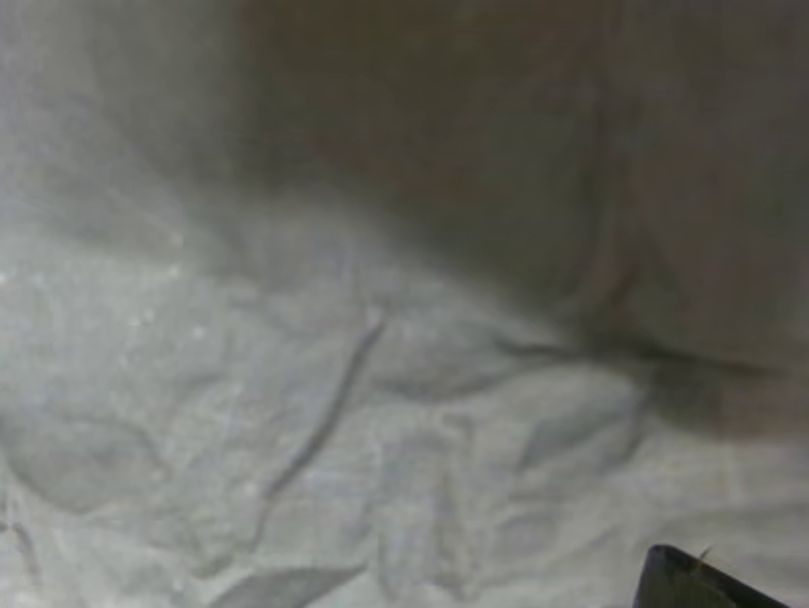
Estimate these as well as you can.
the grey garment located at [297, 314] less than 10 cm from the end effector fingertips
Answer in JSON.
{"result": true}
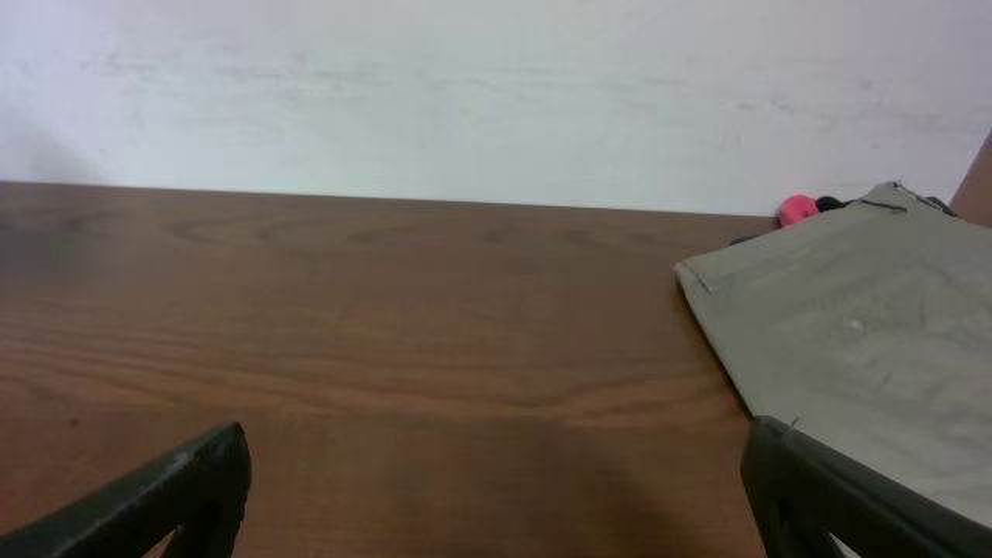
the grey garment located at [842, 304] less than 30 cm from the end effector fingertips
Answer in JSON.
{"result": false}
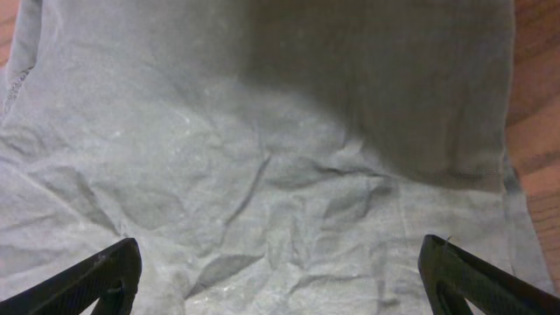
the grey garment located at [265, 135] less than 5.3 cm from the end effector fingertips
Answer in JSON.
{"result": false}
